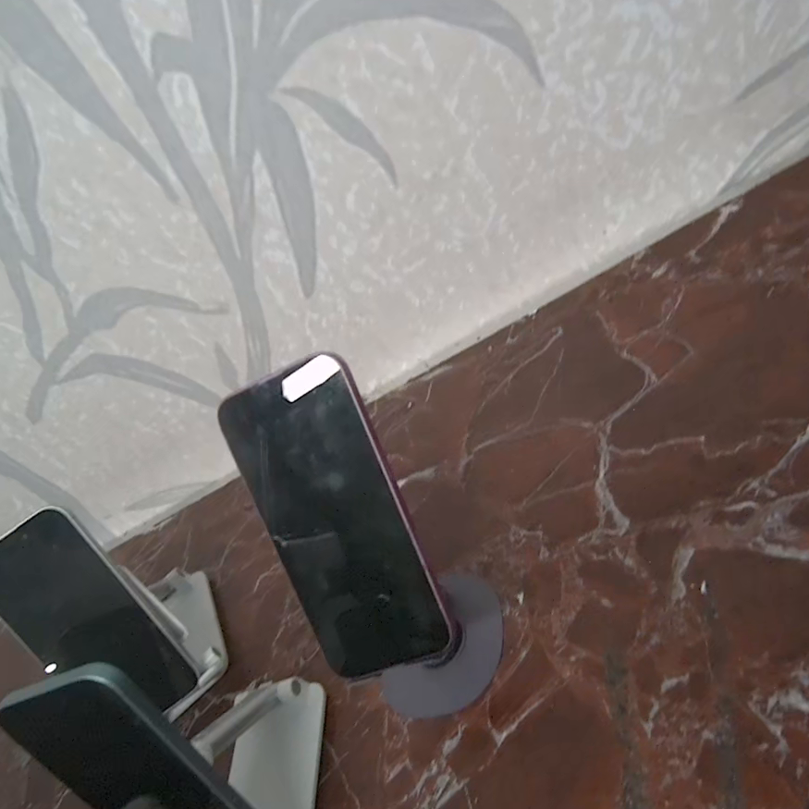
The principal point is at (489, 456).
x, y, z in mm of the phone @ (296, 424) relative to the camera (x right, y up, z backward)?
(-83, 21, -295)
